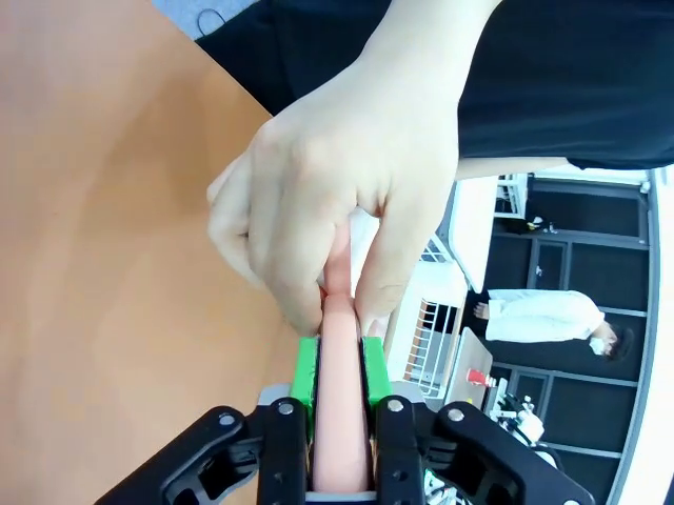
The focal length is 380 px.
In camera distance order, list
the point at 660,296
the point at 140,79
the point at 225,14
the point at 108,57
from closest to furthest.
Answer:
the point at 108,57 → the point at 140,79 → the point at 225,14 → the point at 660,296

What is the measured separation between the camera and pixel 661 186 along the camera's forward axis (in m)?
3.579

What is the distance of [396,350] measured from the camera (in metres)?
0.915

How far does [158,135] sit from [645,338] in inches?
201.86

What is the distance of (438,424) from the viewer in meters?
0.102

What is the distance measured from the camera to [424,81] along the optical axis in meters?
0.162

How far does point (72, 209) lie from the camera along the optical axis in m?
0.293

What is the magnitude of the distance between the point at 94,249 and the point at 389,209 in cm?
29.7

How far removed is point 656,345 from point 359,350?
4867 mm

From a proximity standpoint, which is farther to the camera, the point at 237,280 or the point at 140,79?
the point at 237,280

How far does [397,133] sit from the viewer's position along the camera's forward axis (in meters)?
0.159

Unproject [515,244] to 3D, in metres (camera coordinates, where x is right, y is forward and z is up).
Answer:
(2.472, 4.877, 0.190)

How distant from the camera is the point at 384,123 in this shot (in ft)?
0.516

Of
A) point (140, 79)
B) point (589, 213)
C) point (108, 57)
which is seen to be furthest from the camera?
point (589, 213)

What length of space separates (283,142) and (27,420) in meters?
0.348

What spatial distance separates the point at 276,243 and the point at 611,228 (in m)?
5.421

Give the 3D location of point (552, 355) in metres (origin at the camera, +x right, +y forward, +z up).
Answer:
(2.661, 4.087, -1.190)

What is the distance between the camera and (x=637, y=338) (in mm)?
3529

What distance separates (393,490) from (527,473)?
1.33 inches

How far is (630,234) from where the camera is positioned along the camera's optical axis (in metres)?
3.954

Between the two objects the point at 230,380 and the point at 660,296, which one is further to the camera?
the point at 660,296

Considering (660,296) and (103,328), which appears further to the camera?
(660,296)

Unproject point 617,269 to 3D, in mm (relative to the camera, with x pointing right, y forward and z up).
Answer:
(3601, 3961, -146)
